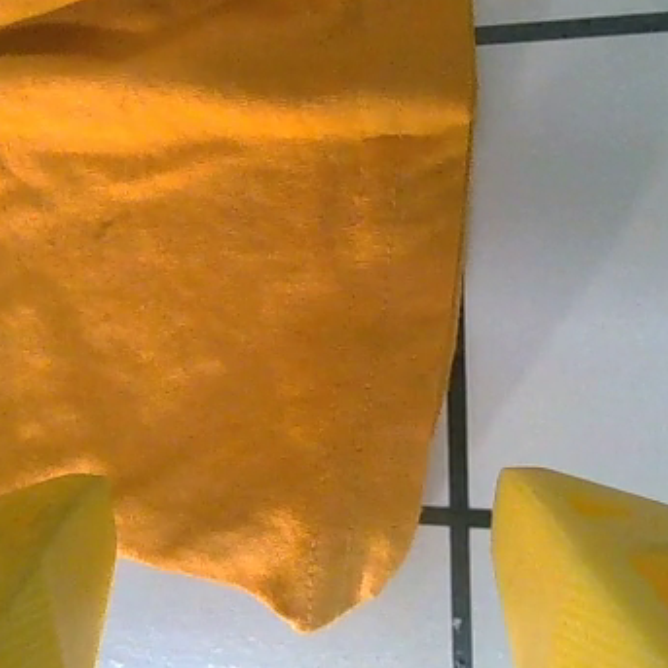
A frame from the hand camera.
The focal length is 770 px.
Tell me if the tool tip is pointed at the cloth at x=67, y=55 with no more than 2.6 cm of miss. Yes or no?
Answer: No.
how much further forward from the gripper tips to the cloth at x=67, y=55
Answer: To be level with the cloth at x=67, y=55, the gripper must still advance 107 mm.
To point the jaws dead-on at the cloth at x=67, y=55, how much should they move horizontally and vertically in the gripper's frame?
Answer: To center the cloth at x=67, y=55 on the tool axis, the gripper moves 53 mm left and 29 mm up.
